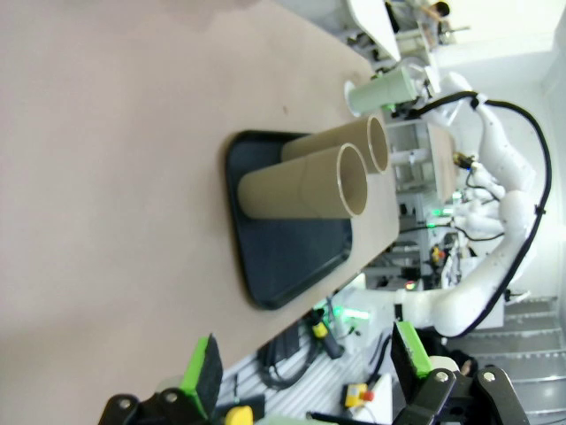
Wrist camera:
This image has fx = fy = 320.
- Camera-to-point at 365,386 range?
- Approx. 96.0 cm.
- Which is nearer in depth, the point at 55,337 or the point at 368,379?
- The point at 55,337.
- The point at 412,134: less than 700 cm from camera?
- Yes.
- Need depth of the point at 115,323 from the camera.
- Approx. 27.8 cm.
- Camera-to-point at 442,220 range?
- Approx. 230.4 cm.
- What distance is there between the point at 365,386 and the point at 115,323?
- Approx. 93.6 cm.
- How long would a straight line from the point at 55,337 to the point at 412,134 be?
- Approx. 463.9 cm.
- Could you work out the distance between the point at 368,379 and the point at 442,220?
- Approx. 162.7 cm.
